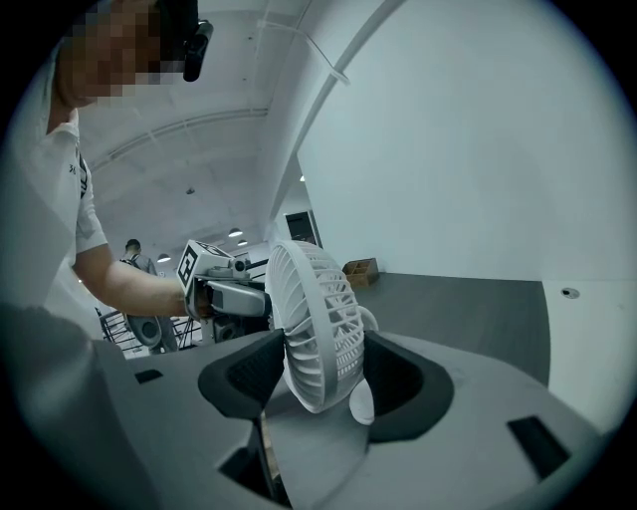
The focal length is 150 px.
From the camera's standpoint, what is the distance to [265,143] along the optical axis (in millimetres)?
2416

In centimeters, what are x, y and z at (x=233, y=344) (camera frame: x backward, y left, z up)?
(-6.7, 4.7, -4.6)

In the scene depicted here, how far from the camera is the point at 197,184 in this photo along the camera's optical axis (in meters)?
3.140

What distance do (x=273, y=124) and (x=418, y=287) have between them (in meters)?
2.736

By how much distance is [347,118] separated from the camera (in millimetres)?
759

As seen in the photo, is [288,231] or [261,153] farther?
[288,231]

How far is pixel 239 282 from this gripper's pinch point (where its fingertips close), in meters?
0.170

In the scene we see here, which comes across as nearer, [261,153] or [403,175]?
[403,175]

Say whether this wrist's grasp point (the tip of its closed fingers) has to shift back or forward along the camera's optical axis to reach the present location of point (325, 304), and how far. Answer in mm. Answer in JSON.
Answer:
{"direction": "back", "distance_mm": 25}

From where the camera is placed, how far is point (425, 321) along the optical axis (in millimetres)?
370

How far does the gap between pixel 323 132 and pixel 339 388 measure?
1448 millimetres

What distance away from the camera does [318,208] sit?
4.888ft

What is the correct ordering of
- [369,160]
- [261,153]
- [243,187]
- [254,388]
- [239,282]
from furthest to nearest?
[243,187]
[261,153]
[369,160]
[239,282]
[254,388]

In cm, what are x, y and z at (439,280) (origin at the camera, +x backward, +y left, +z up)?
(-56.3, -52.6, -10.1)

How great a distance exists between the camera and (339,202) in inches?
45.45

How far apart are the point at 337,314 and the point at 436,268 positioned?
0.751 metres

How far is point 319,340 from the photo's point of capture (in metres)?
0.071

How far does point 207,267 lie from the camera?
0.625ft

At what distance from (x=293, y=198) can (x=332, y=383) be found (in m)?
5.068

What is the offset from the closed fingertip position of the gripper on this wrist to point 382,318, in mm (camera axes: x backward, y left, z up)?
(-362, -216, -152)

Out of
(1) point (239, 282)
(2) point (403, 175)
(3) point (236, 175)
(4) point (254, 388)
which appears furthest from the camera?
(3) point (236, 175)

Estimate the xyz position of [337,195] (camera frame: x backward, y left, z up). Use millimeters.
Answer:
(-1148, -137, 496)

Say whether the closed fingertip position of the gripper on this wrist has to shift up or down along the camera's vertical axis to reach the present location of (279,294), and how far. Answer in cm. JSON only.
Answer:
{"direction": "up", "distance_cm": 2.5}

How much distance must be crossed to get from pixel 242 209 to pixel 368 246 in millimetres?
5020

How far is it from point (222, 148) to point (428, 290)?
4.060m

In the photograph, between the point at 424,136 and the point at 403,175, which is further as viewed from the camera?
the point at 403,175

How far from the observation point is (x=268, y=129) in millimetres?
2052
